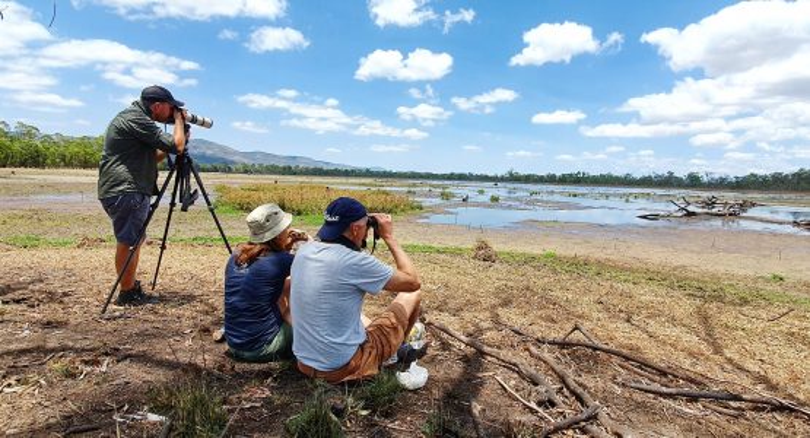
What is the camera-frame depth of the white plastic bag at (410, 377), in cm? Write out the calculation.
Opposite edges: (400, 385), (427, 369)
Real size parallel to the image plane ≈ 21.5 cm
Apparent size = √((427 - 400)² + (385 - 369)²) = 31 px
Focal length ≈ 510 px
Distance from the camera = focal length × real size / apparent size = 510 × 21.5 / 31 = 353.7 cm
